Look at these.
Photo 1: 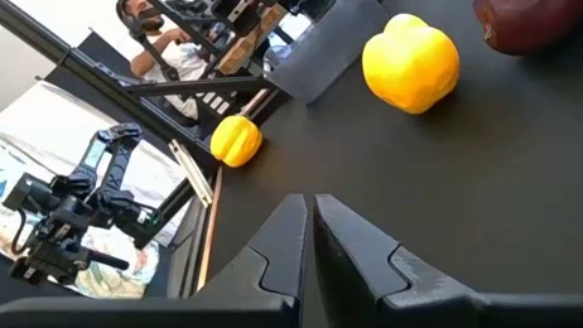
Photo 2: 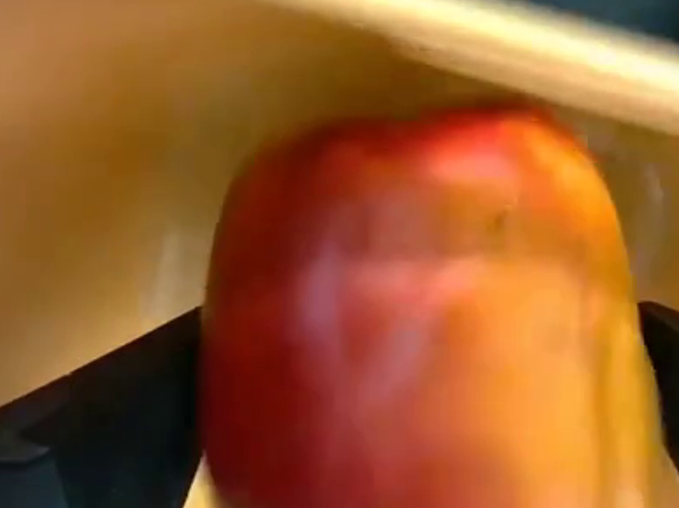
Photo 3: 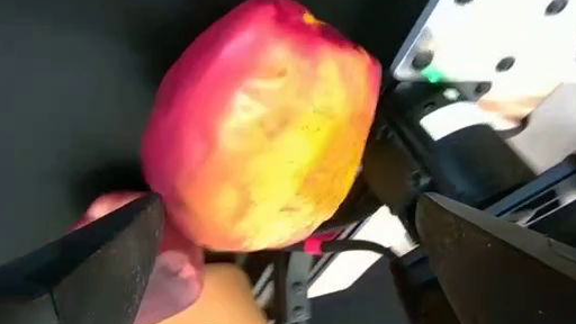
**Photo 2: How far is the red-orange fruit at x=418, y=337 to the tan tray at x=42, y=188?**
9.1 cm

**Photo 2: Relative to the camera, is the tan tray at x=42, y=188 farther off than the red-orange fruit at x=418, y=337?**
yep

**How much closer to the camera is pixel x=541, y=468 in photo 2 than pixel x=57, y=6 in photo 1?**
268.3 cm

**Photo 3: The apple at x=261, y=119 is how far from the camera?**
10.7 cm

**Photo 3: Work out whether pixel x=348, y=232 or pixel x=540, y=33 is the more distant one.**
pixel x=348, y=232

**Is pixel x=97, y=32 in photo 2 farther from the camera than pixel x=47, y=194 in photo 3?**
nope

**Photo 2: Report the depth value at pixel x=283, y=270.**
7.4 cm

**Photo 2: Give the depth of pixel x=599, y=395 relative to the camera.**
7.1 cm

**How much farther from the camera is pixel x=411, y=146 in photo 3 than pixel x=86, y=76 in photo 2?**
4.9 cm

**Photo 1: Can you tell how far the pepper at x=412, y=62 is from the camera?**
33.8 cm

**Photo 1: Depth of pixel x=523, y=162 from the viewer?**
25.8 cm

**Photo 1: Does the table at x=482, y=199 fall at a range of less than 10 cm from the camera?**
nope

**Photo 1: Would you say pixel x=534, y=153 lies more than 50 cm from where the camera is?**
nope

